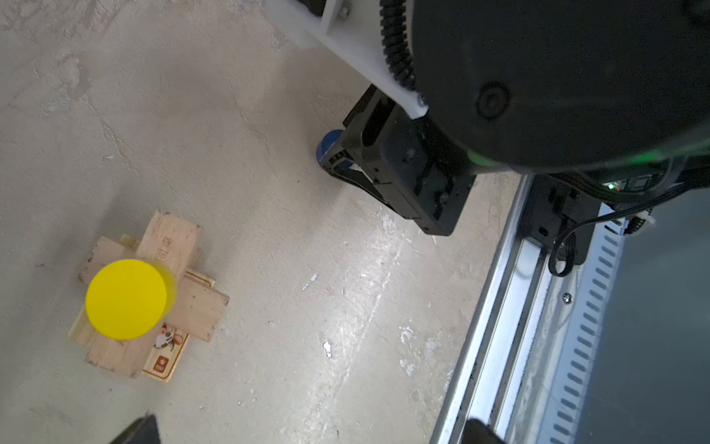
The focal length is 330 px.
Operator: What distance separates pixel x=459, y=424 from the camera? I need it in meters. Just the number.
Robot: 0.289
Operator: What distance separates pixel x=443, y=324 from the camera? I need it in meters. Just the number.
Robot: 0.291
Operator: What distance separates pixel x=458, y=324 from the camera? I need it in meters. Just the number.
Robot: 0.296
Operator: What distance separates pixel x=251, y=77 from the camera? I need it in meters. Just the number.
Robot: 0.248
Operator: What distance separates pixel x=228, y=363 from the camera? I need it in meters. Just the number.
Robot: 0.225
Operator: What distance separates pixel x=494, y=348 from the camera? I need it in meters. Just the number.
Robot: 0.308
